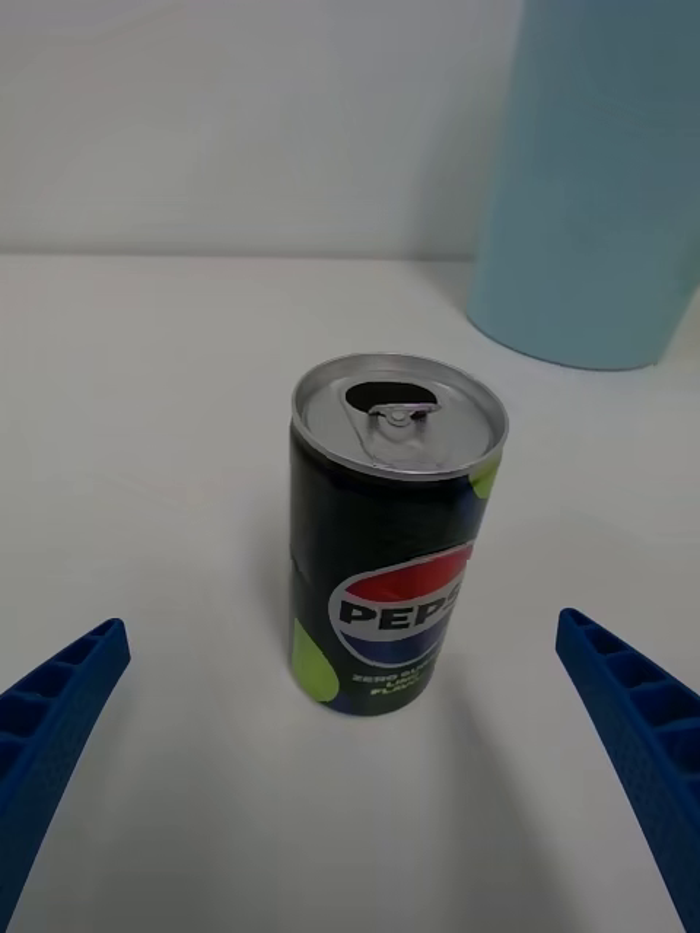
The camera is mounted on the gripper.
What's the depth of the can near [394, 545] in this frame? approx. 12.8 centimeters
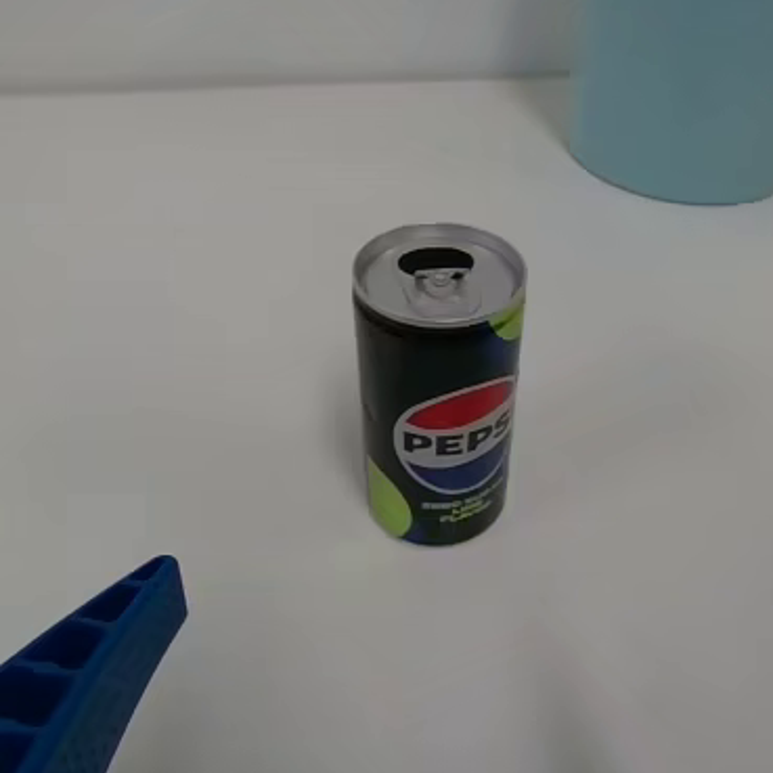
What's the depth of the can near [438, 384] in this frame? approx. 23.7 centimeters
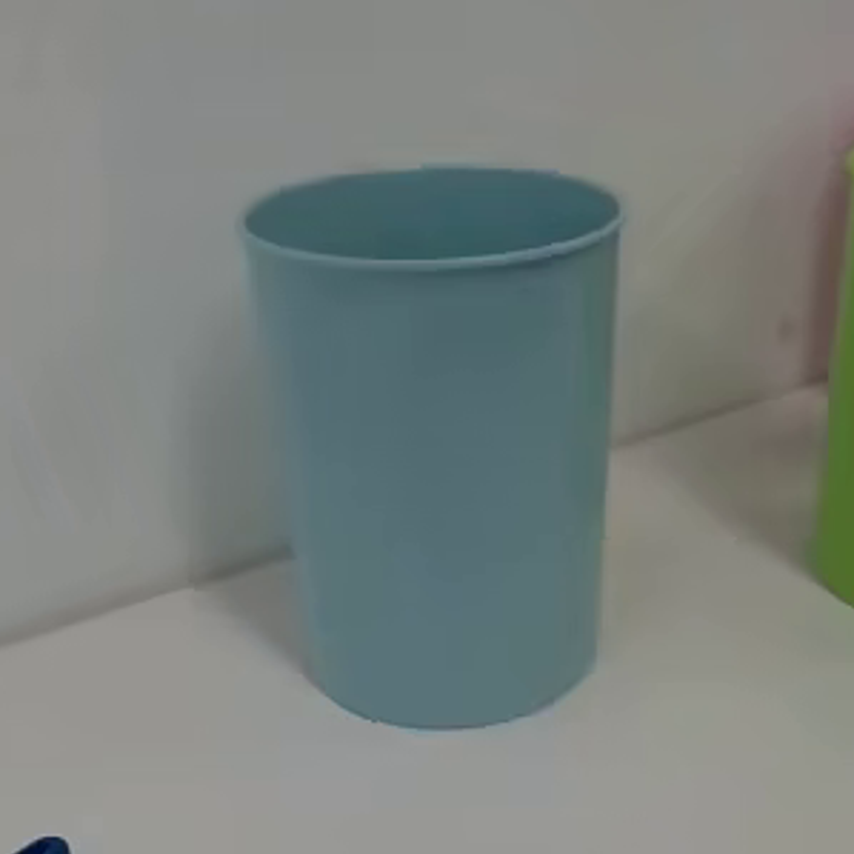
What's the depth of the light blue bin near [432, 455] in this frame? approx. 44.4 centimeters
